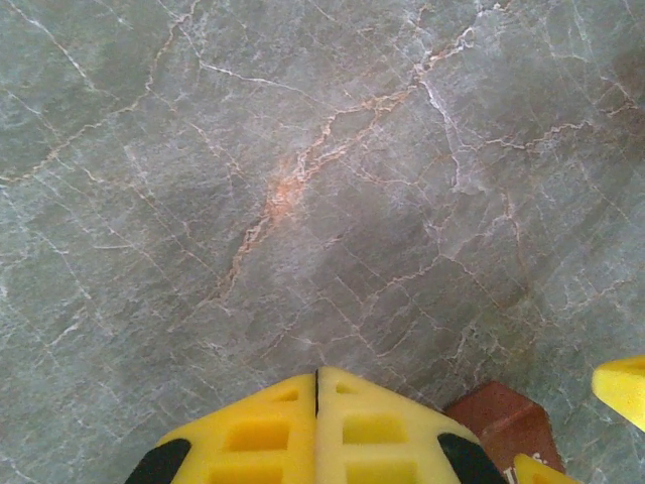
Question: whats closer to the camera the point at column 503, row 341 or the container box seen at column 503, row 429
Answer: the container box seen at column 503, row 429

Question: Please report the distance between the lens and the point at column 312, row 219. Roughly is fine. Say it as you would aloud.
Answer: one hundred twenty-seven millimetres

Question: How far away from the viewer does the point at column 224, row 376 sit? Roughly is fine. Say it as you would aloud.
Answer: one hundred twenty-three millimetres

